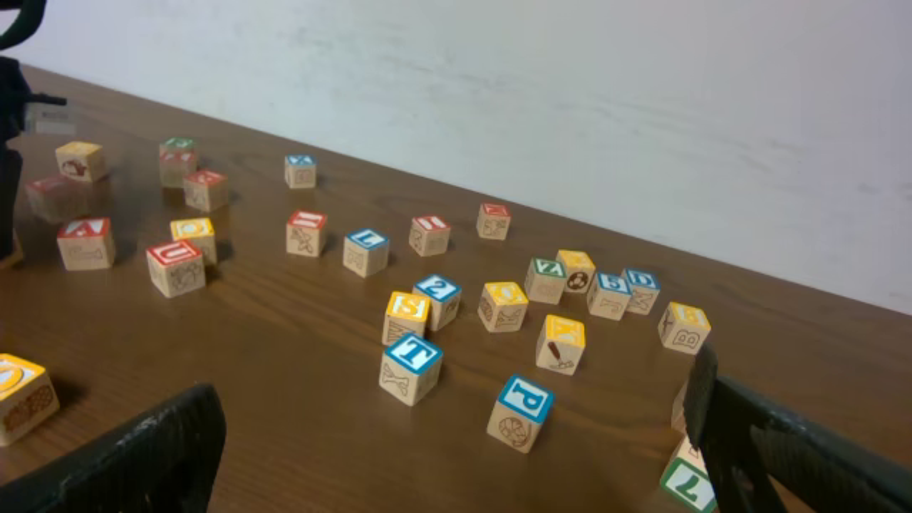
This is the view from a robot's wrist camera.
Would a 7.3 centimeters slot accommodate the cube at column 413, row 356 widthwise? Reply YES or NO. YES
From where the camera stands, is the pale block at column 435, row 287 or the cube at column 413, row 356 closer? cube
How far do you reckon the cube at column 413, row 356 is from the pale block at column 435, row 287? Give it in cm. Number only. 8.2
